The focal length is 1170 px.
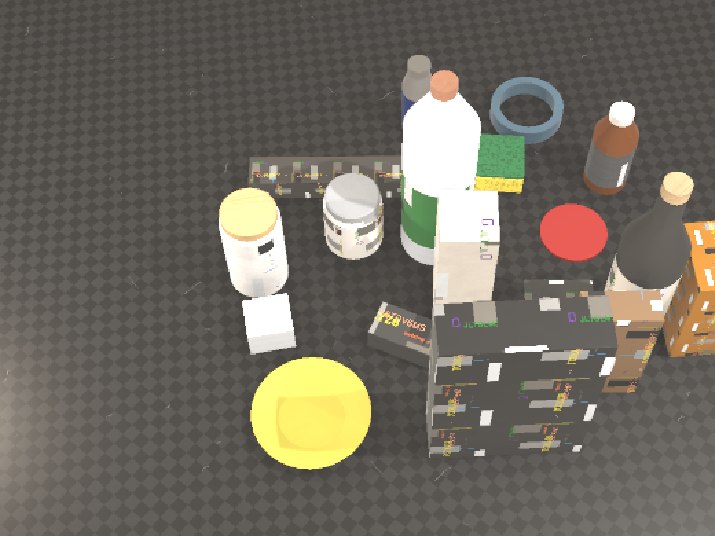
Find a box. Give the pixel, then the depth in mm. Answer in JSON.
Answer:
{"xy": [319, 172], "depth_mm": 1527}

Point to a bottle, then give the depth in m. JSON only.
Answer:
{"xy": [612, 150], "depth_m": 1.459}

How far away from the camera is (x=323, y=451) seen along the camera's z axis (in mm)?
1358

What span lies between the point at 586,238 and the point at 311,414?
42.4cm

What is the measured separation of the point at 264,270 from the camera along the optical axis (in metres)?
1.414

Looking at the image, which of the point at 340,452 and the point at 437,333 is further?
the point at 340,452

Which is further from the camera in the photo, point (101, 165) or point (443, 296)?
point (101, 165)

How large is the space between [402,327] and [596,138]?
34.6 cm

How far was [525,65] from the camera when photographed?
165.7 cm

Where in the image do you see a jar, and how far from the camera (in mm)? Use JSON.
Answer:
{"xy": [253, 242], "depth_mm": 1362}

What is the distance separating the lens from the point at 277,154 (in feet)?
5.208

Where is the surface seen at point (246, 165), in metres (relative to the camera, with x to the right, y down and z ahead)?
(-0.149, -0.138, 1.579)

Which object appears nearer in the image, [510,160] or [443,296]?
[443,296]

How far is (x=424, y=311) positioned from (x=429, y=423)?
185 mm

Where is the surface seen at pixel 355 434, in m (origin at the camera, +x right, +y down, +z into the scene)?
(-0.002, 0.194, 1.362)

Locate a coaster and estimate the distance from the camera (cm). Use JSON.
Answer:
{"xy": [574, 232], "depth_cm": 150.8}

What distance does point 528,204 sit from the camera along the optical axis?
153.7cm

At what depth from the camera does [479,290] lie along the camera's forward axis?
1374 mm

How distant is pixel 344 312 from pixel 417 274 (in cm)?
10.7

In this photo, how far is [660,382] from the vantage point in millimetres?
1402

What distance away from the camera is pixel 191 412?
1.396 m
